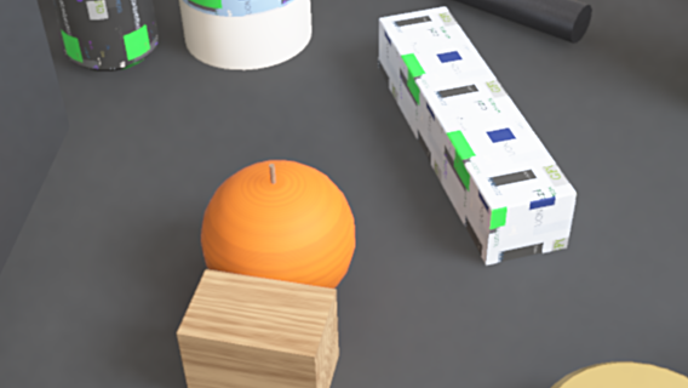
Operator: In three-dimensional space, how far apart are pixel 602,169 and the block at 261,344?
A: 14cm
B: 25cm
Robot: B: 25cm
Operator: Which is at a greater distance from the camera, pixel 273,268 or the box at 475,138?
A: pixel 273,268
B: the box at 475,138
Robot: B: the box at 475,138
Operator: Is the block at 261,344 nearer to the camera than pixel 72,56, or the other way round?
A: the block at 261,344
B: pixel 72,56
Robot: A: the block at 261,344
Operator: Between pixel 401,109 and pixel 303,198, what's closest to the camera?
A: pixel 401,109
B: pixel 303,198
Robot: B: pixel 303,198
